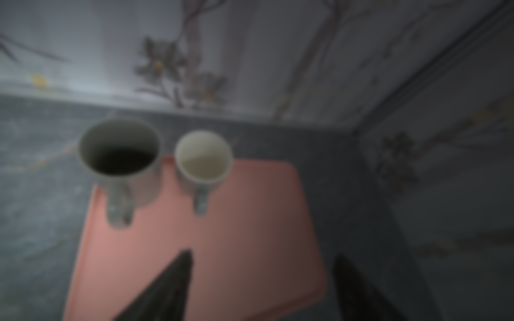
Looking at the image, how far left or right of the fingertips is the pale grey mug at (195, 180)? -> 88 millimeters left, roughly.
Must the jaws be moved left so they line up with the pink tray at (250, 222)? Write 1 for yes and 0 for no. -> 1
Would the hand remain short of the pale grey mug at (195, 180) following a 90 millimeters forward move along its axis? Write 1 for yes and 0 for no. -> 1
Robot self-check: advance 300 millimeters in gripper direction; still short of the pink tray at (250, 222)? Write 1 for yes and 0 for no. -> 0
